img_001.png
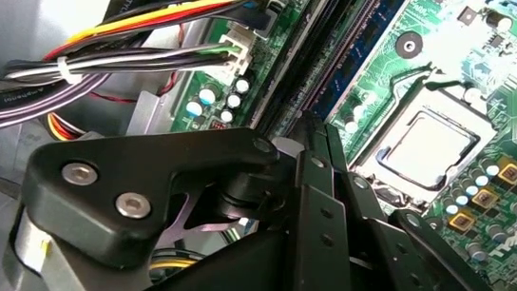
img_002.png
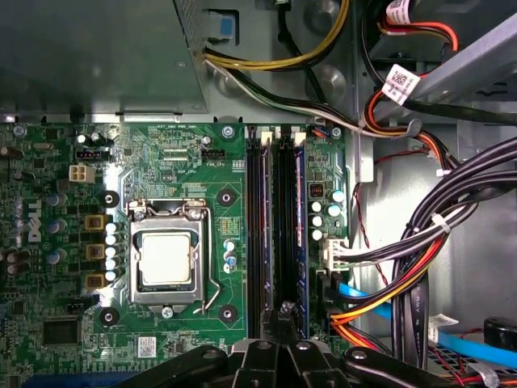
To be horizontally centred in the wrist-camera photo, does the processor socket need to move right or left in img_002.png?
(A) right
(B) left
A

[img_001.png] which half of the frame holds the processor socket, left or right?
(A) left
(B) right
B

